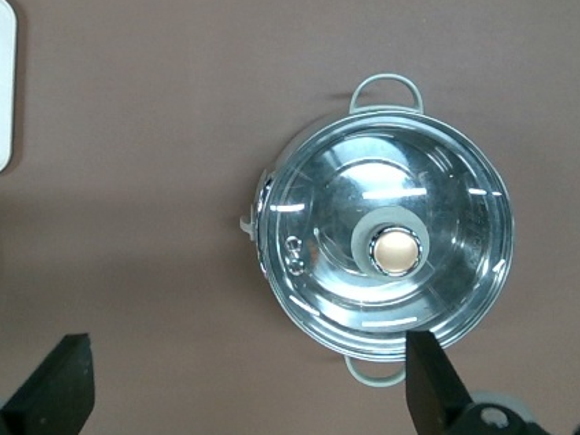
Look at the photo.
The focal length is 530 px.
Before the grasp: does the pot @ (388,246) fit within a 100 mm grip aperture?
no

